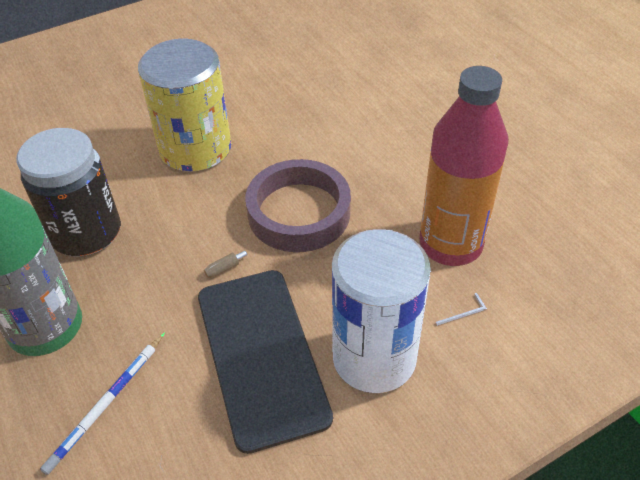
1. What is the depth value of the point at (144, 112)? Reply in plain English.
From the viewpoint of this photo, the point at (144, 112) is 779 mm away.
2. Work out how far the hex key seen at (466, 313) is from the camera's viewpoint. Reply in plain English.
From where the picture was taken, the hex key seen at (466, 313) is about 595 mm away.
3. Is distance camera to the jar seen at (69, 191) smaller than 300 mm?
No.
4. Compute the depth of the pen seen at (99, 407) in camera coordinates. Reply in plain English.
In camera coordinates, the pen seen at (99, 407) has a depth of 540 mm.
5. Can you tell how far the point at (518, 149) is from the camera? Reply in plain English.
Along the camera's viewing axis, the point at (518, 149) is 729 mm out.
6. Out of the point at (236, 315) and the point at (27, 226), which one is the farther away? Reply in plain English.
Ranking the point at (236, 315) and the point at (27, 226) by depth, the farther comes out as the point at (236, 315).
7. From this vantage point, how far off is the point at (445, 270)? Reply in plain English.
The depth of the point at (445, 270) is 629 mm.
